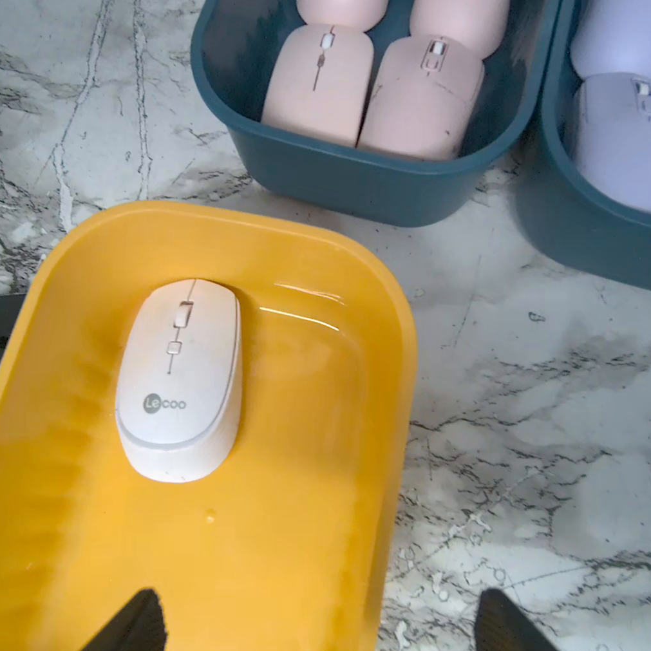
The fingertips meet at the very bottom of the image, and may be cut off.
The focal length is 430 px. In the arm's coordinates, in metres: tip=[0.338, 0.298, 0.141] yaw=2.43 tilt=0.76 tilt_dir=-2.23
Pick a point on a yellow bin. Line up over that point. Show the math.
Yellow bin: pixel (259, 548)
Going straight down, the gripper lands at: (339, 566)
Error right in the picture ~ -0.041 m
Error up in the picture ~ 0.007 m
Picture right, in the arm's axes = (cos(yaw), sin(yaw)) = (cos(2.43), sin(2.43)) = (-0.757, 0.653)
Picture up, in the arm's axes = (-sin(yaw), cos(yaw)) = (-0.653, -0.757)
Move = error right * picture right + error up * picture up = -0.041 * (-0.757, 0.653) + 0.007 * (-0.653, -0.757) = (0.026, -0.032) m
New position = tip + move = (0.338, 0.298) + (0.026, -0.032) = (0.364, 0.266) m
Distance to move = sqrt(0.026**2 + (-0.032)**2) = 0.041 m
Lined up before the move (within 0.02 m)? 0.041 >= 0.02, so no
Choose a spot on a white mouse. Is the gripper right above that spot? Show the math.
White mouse: pixel (181, 374)
Going straight down, the gripper lands at: (339, 566)
Error right in the picture ~ -0.075 m
Error up in the picture ~ 0.082 m
Picture right, in the arm's axes = (cos(yaw), sin(yaw)) = (cos(2.43), sin(2.43)) = (-0.757, 0.653)
Picture up, in the arm's axes = (-sin(yaw), cos(yaw)) = (-0.653, -0.757)
Move = error right * picture right + error up * picture up = -0.075 * (-0.757, 0.653) + 0.082 * (-0.653, -0.757) = (0.003, -0.111) m
New position = tip + move = (0.338, 0.298) + (0.003, -0.111) = (0.341, 0.187) m
Distance to move = sqrt(0.003**2 + (-0.111)**2) = 0.111 m
Lined up (within 0.02 m)? 0.111 >= 0.02, so no
